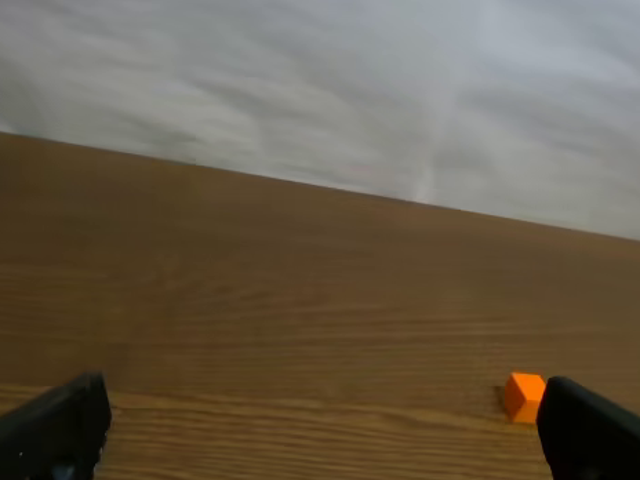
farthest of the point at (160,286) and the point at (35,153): the point at (35,153)
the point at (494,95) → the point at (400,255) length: 27.3 cm
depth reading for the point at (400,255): 53.3 cm
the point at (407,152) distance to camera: 64.7 cm
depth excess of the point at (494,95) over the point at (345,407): 29.3 cm
